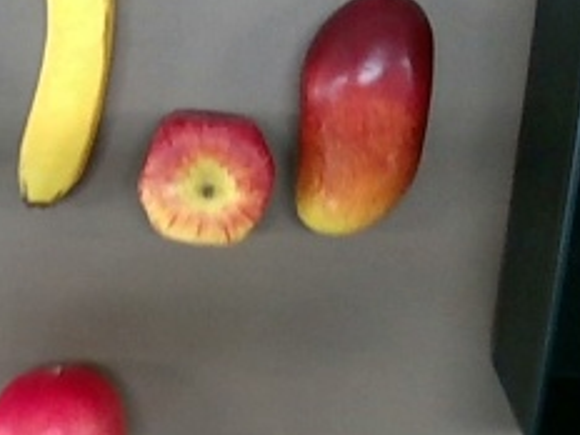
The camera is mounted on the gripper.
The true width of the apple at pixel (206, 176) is 63 mm.
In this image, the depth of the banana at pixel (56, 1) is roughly 458 mm.
